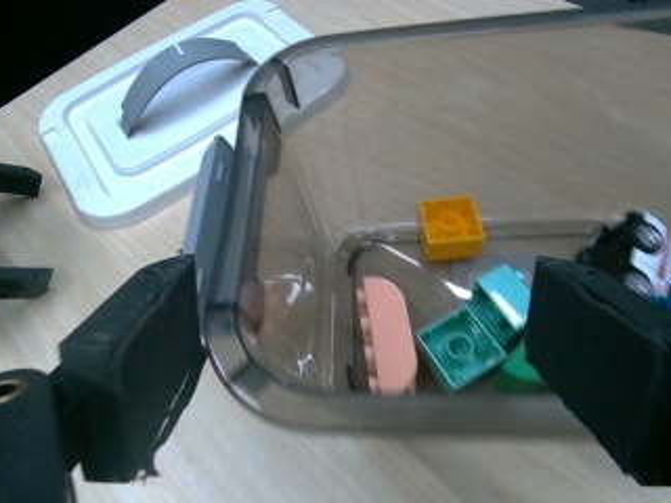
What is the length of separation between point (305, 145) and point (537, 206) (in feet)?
0.52

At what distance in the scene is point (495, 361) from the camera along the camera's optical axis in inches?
8.79

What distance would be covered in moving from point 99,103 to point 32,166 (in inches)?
3.00

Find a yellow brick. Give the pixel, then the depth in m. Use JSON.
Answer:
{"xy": [451, 227], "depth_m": 0.268}

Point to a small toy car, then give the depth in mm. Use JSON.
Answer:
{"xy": [642, 254], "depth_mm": 220}

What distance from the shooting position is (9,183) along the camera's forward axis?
332 mm

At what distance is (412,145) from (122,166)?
0.22m

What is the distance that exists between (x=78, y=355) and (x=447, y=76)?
200 mm

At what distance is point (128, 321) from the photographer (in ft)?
0.23

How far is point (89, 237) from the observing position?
324 mm

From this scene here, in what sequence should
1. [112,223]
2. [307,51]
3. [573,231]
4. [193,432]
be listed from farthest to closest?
1. [112,223]
2. [573,231]
3. [193,432]
4. [307,51]

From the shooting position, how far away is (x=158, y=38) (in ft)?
1.44

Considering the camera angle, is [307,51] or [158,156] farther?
[158,156]

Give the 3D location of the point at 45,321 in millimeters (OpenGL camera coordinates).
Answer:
(-191, -46, -293)

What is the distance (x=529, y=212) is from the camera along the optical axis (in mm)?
291

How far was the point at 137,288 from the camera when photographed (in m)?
0.08

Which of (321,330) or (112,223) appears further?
(112,223)

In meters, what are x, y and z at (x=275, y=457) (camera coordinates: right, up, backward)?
(-0.031, -0.108, -0.236)

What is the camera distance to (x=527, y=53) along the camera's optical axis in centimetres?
20.2
